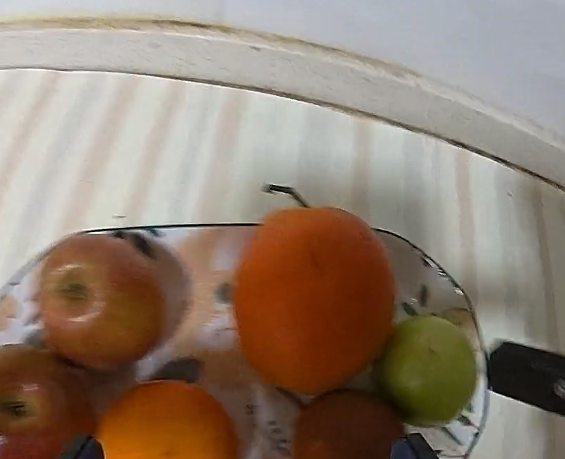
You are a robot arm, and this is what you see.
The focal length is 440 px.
> Find the distance between point <183, 12> and the camera.
A: 82.2 cm B: 142.6 cm C: 47.4 cm D: 27.3 cm
D
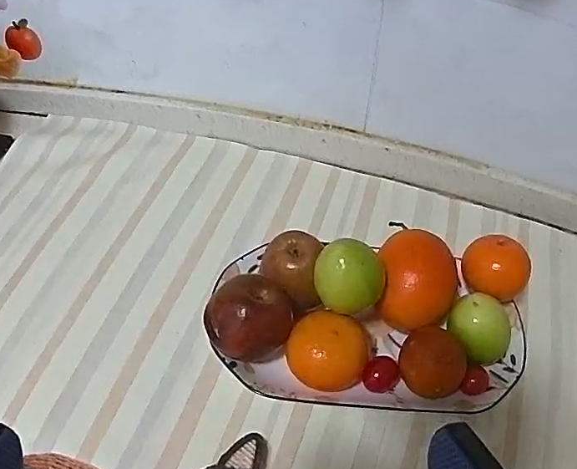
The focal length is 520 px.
> Find the distance between point <437, 271> and the camera.
A: 39.7 cm B: 21.1 cm
A
